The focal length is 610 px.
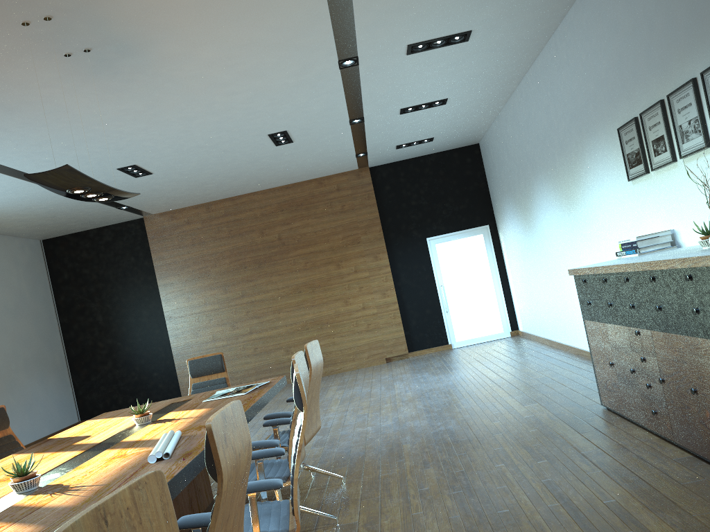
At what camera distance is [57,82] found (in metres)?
5.25

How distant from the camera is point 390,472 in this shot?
4.77m

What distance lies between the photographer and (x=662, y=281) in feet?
12.1

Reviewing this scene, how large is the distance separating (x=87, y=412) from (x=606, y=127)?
10527 mm

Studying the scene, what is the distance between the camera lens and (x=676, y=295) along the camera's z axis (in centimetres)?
354

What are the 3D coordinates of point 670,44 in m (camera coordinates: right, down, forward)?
(2.26, -1.79, 4.40)

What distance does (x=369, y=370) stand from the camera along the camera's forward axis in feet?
36.5

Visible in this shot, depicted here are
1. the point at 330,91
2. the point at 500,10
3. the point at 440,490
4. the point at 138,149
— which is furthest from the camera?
the point at 138,149

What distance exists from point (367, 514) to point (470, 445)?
137 centimetres

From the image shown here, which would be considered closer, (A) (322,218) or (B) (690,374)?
(B) (690,374)

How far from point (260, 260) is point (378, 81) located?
5.47m

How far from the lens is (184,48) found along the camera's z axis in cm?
513

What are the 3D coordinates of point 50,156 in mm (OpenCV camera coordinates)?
(-3541, -1602, 7153)

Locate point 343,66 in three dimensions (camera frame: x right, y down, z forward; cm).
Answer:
(-12, -233, 629)

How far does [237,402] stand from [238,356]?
31.8 ft

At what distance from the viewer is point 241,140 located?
812 cm

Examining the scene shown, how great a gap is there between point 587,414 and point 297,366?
3.20m

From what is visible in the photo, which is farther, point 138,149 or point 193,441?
point 138,149

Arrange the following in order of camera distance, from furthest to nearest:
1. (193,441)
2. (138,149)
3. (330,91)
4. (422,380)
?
1. (422,380)
2. (138,149)
3. (330,91)
4. (193,441)

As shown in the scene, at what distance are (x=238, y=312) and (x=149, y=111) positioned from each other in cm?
581

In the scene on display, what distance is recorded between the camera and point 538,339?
10.1 meters

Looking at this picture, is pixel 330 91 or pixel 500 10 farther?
pixel 330 91

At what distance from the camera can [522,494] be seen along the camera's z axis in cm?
374
